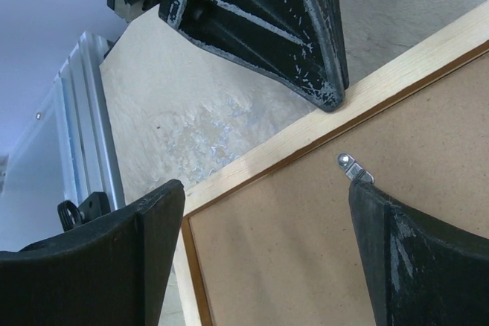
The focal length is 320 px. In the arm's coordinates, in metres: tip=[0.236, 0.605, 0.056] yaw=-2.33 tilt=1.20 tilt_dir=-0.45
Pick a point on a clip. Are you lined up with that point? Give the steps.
Clip: at (353, 167)
Going straight down, the gripper lands at: (299, 190)
Error right in the image: about 0.031 m
Error up in the image: about 0.009 m
Image right, in the arm's axes = (cos(yaw), sin(yaw)) = (cos(-2.33), sin(-2.33)) = (-0.688, -0.725)
Image up, in the arm's axes = (-sin(yaw), cos(yaw)) = (0.725, -0.688)
Move = error right * image right + error up * image up = 0.031 * (-0.688, -0.725) + 0.009 * (0.725, -0.688) = (-0.015, -0.029) m
Goal = tip + move = (0.236, 0.605) + (-0.015, -0.029) = (0.221, 0.576) m
Length of the move = sqrt((-0.015)^2 + (-0.029)^2) = 0.033 m
Lined up (within 0.02 m)? 0.033 >= 0.02, so no
